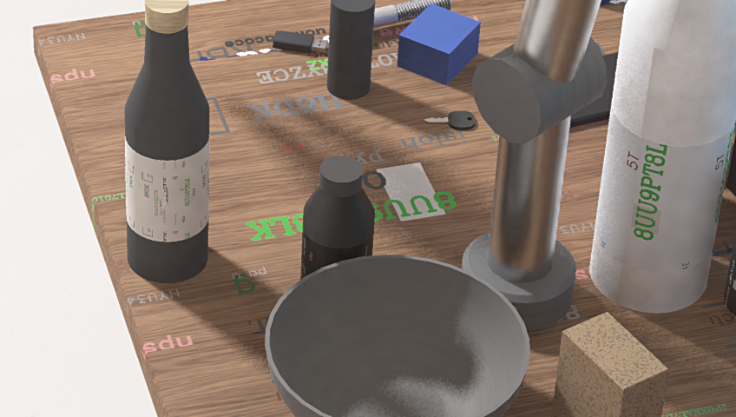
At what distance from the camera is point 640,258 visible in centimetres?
183.9

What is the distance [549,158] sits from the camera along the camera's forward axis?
5.793ft

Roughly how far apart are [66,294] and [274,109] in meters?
1.080

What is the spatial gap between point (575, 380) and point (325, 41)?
0.490m

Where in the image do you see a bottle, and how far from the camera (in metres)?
(167, 154), 1.792 metres

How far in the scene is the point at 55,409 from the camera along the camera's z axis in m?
2.910

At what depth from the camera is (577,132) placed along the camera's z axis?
2.032 metres

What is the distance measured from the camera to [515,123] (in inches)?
68.26

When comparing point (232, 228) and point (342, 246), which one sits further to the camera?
point (232, 228)

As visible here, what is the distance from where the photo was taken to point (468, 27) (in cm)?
208.1

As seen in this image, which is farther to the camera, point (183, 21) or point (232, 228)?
point (232, 228)

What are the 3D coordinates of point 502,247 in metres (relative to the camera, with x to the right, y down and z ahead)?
(0.096, 0.028, 1.821)

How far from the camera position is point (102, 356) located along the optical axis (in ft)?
9.780

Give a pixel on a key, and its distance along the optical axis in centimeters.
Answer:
(456, 120), 203.1 centimeters

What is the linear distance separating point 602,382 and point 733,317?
0.709ft

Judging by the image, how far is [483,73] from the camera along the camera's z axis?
173.5cm

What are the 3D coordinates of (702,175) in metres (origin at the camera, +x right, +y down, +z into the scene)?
(0.235, -0.023, 1.794)

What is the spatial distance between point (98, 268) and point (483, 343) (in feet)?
4.505
